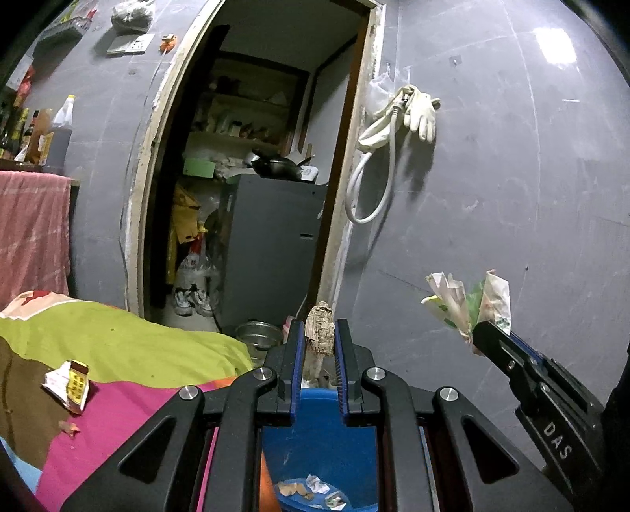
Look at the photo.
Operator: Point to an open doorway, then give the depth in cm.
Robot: (251, 177), 102.6cm
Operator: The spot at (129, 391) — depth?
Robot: 17.0cm
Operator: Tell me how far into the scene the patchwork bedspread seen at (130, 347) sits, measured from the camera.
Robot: 23.4cm
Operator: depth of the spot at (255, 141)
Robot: 179.4cm
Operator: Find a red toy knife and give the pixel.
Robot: not found
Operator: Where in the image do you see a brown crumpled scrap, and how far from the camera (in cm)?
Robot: (319, 329), 11.8cm
